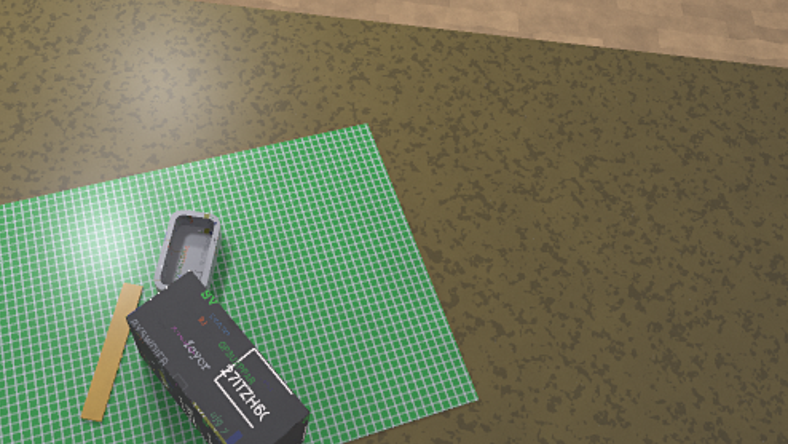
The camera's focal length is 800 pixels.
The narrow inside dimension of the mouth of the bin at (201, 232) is 3.9 cm.
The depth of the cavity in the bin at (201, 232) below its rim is 2.2 cm.
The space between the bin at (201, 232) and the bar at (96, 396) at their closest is 1.3 cm.
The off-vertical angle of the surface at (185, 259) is 90°.
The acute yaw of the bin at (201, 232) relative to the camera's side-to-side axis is 85°.
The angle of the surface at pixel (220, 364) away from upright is 90°.
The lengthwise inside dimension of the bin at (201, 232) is 7.6 cm.
